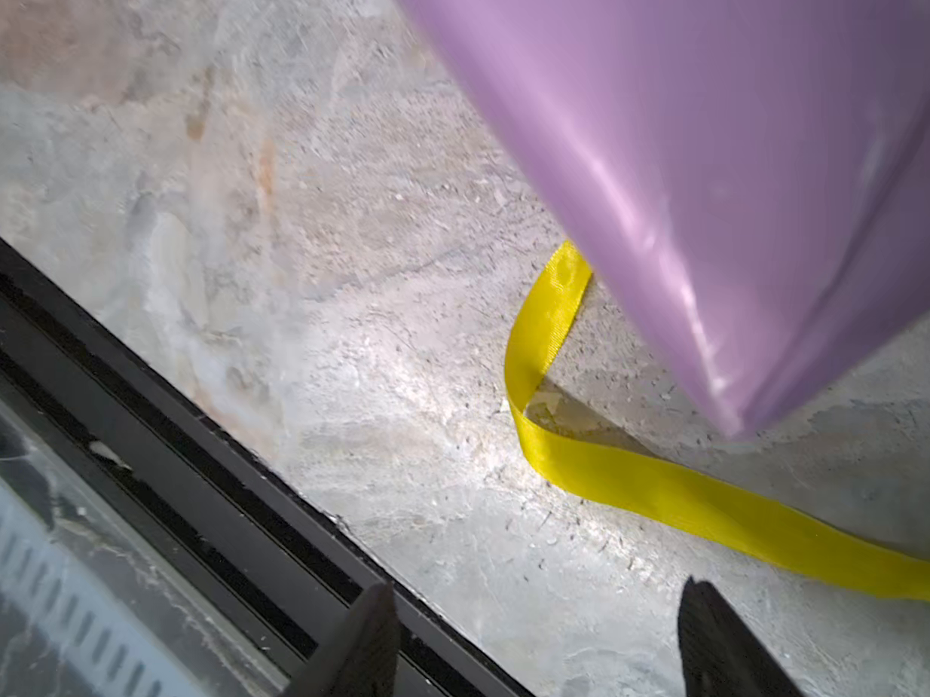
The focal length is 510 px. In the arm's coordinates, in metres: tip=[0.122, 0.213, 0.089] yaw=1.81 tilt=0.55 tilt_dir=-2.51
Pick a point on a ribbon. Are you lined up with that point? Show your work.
Ribbon: pixel (730, 517)
Spot straight below the gripper: (584, 489)
Offset right in the image ≈ 0.047 m
Offset up in the image ≈ -0.005 m
Image right, in the arm's axes = (cos(yaw), sin(yaw)) = (cos(1.81), sin(1.81)) = (-0.237, 0.972)
Image up, in the arm's axes = (-sin(yaw), cos(yaw)) = (-0.972, -0.237)
Move = offset right × image right + offset up × image up = 0.047 × (-0.237, 0.972) + (-0.005) × (-0.972, -0.237) = (-0.006, 0.047) m
Target = tip + move = (0.122, 0.213) + (-0.006, 0.047) = (0.116, 0.260) m
Length of the move = √((-0.006)² + 0.047²) = 0.047 m
Lined up (within 0.02 m)? 0.047 ≥ 0.02, so no
